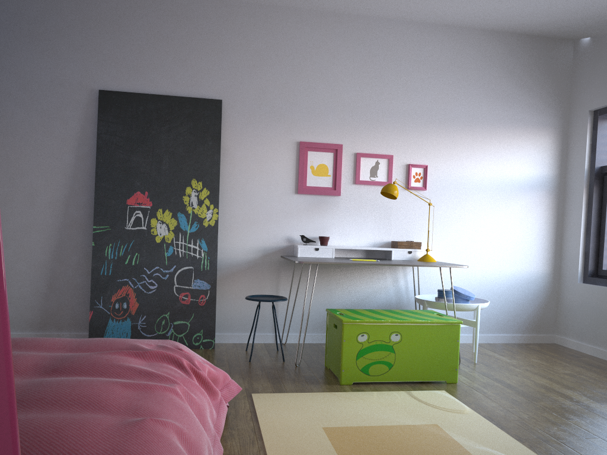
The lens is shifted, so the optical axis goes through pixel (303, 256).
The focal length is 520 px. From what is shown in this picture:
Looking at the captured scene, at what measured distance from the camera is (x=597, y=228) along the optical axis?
15.2ft

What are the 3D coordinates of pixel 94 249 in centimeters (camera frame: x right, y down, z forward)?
(-161, -5, 405)

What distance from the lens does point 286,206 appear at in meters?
4.46

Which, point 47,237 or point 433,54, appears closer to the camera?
point 47,237

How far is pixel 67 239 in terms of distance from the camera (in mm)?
4160

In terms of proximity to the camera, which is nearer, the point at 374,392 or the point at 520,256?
the point at 374,392

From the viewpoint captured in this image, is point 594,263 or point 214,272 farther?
point 594,263

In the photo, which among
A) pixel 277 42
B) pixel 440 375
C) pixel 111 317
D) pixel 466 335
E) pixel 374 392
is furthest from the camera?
pixel 466 335

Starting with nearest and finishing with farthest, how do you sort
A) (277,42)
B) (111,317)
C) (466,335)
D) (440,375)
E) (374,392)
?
1. (374,392)
2. (440,375)
3. (111,317)
4. (277,42)
5. (466,335)

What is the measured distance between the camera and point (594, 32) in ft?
14.4

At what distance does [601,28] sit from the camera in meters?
4.19

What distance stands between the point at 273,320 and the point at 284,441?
2.13 m

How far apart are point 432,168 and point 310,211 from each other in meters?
1.17

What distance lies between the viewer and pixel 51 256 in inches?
163

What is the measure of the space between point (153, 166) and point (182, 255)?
2.43 ft

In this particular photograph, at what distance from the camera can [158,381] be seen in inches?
70.7

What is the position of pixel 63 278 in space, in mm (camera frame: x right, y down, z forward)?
(-1906, 173, 4172)

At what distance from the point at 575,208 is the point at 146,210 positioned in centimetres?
376

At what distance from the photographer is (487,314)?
190 inches

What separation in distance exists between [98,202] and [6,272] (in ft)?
2.97

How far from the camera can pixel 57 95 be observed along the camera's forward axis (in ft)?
13.4

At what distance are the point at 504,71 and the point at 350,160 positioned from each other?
1652mm

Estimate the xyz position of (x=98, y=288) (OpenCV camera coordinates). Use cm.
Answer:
(-158, 25, 405)
